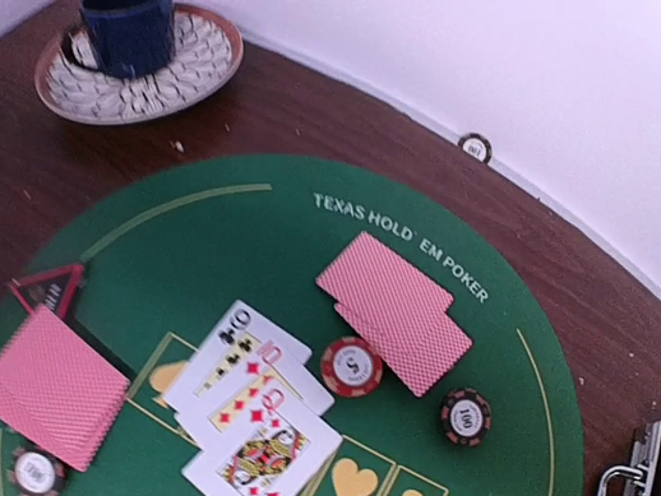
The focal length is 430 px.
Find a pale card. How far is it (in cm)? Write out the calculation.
Pixel: (258, 466)
Edges: (231, 427), (300, 490)
Size in pixels = √((300 - 231)² + (490 - 427)²) = 93 px
True size ≈ 6.1 cm
Depth = focal length × true size / size in pixels = 430 × 6.1 / 93 = 28.2 cm
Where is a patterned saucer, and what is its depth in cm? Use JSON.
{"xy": [88, 96], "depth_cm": 36.1}
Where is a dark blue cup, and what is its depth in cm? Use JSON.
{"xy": [130, 32], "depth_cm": 31.4}
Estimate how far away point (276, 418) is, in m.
0.278
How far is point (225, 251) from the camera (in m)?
0.319
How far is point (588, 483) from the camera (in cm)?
28.1
